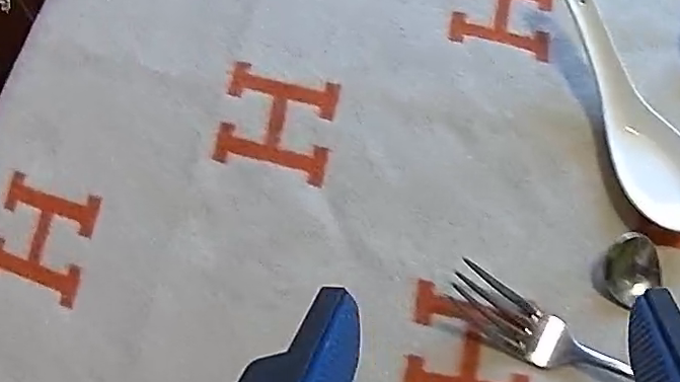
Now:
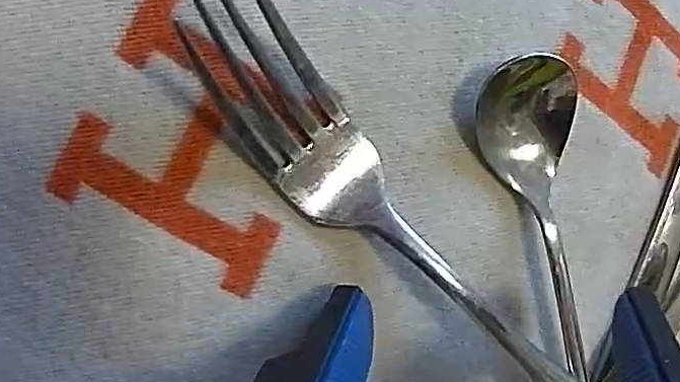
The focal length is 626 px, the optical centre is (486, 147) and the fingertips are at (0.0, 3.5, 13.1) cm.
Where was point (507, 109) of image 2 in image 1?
[619, 273]
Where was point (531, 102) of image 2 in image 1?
[631, 264]
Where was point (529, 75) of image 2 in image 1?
[623, 251]
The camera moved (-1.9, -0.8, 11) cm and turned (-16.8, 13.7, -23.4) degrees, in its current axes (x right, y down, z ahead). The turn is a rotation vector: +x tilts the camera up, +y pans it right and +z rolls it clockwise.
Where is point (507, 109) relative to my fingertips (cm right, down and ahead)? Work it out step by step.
Match in image 1: (619, 273)
Lens distortion: small
With the camera's turn undone = (619, 273) rotated by (16.8, -13.7, 23.4) degrees = (447, 102)
Disparity in x = 447 − 507 = -60 px
Pixels from centre = 447 − 486 = -39 px
Depth = (focal length × move right − pixels from centre × move ahead) ÷ disparity = (626 × (-1.9) − (-39) × 11) ÷ (-60) = (-1189.4 − (-429)) ÷ (-60) = -760.4 ÷ (-60) = 12.7 cm
Right of the camera = (x − centre x) × depth ÷ focal length = (507 − 486) × 12.7 ÷ 626 = 0.4 cm
Down from the camera = (y − centre y) × depth ÷ focal length = (109 − 147) × 12.7 ÷ 626 = -0.8 cm
Offset = (right, down, depth) − fingertips = (0.4, -0.8, 12.7) − (0.0, 3.5, 13.1) = (0.4, -4.3, -0.4) cm
Between the fingers? no
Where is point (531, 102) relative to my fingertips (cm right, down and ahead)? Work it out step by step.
Match in image 1: (631, 264)
Lens distortion: small
With the camera's turn undone = (631, 264) rotated by (16.8, -13.7, 23.4) degrees = (461, 99)
Disparity in x = 461 − 531 = -70 px
Pixels from centre = 461 − 486 = -25 px
Depth = (focal length × move right − pixels from centre × move ahead) ÷ disparity = (626 × (-1.9) − (-25) × 11) ÷ (-70) = (-1189.4 − (-275)) ÷ (-70) = -914.4 ÷ (-70) = 13.1 cm
Right of the camera = (x − centre x) × depth ÷ focal length = (531 − 486) × 13.1 ÷ 626 = 0.9 cm
Down from the camera = (y − centre y) × depth ÷ focal length = (102 − 147) × 13.1 ÷ 626 = -0.9 cm
Offset = (right, down, depth) − fingertips = (0.9, -0.9, 13.1) − (0.0, 3.5, 13.1) = (0.9, -4.4, 0.0) cm
Between the fingers? no
